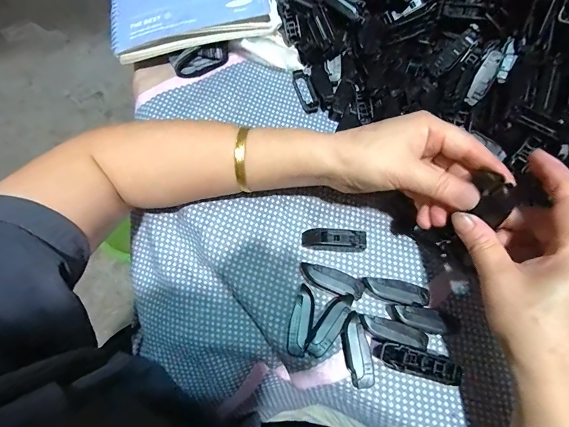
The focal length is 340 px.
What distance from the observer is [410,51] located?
33.3cm

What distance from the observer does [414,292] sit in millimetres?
283

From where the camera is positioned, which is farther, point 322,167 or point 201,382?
point 201,382

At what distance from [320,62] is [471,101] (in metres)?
0.156

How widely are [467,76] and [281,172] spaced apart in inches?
7.97

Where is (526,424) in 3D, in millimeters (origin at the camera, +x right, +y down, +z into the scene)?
(135, 118, 190)

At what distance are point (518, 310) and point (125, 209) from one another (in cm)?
30.3

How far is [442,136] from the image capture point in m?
0.238

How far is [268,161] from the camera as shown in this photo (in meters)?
0.263

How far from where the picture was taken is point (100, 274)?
1115 millimetres

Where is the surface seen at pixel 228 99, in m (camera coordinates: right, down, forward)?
(-0.061, -0.124, 0.371)

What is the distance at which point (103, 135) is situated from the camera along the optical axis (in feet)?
0.934

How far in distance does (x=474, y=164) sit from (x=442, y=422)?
0.196m

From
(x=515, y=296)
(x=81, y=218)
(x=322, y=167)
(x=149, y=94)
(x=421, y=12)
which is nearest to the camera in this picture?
(x=515, y=296)

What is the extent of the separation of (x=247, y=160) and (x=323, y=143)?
60mm

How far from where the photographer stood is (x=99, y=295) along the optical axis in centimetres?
112.8

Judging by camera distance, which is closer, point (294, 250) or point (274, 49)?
point (294, 250)

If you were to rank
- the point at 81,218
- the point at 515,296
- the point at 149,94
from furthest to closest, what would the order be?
the point at 149,94 → the point at 81,218 → the point at 515,296

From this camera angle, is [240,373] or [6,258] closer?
[6,258]

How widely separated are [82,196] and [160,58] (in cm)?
18.3

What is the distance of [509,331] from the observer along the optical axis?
0.194 m

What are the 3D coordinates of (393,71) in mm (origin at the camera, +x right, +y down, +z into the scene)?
(108, -141, 340)

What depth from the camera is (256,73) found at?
381mm
